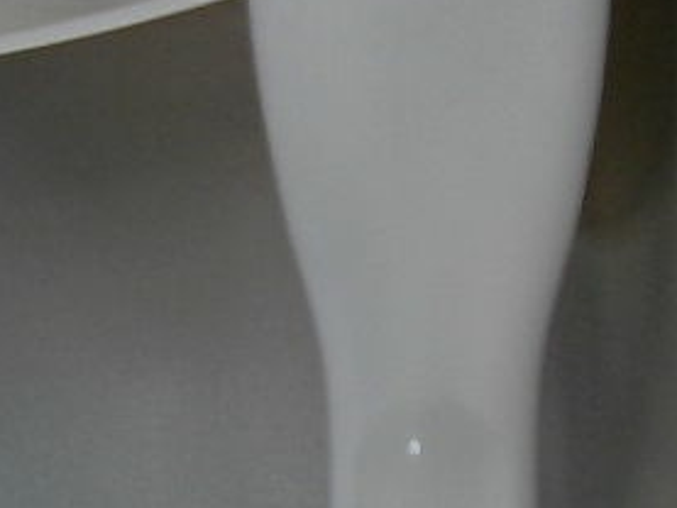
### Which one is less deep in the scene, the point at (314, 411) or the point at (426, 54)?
The point at (426, 54).

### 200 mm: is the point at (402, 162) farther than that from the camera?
No.

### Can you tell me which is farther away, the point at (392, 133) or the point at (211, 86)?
The point at (211, 86).

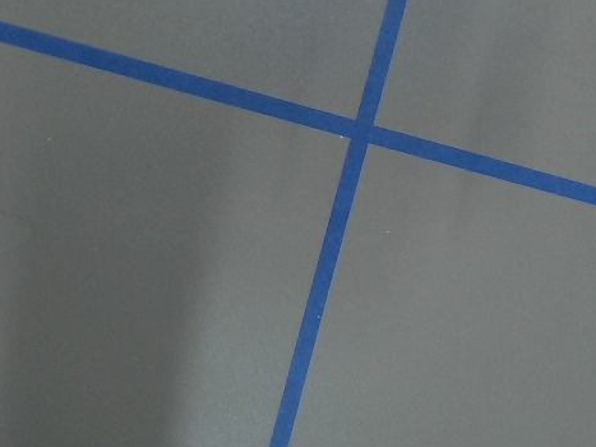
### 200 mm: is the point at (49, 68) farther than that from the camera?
Yes.

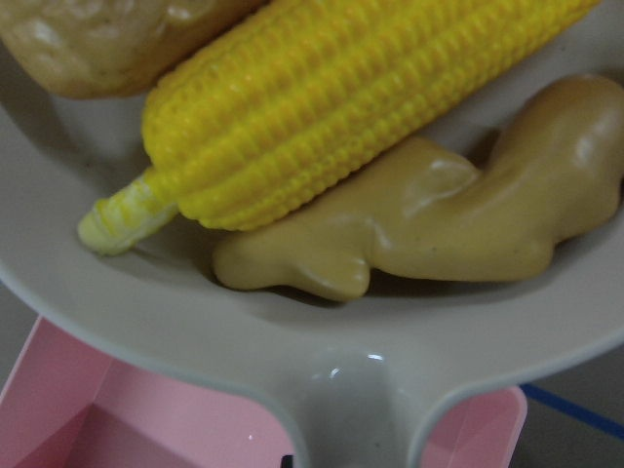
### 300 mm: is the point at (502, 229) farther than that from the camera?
No.

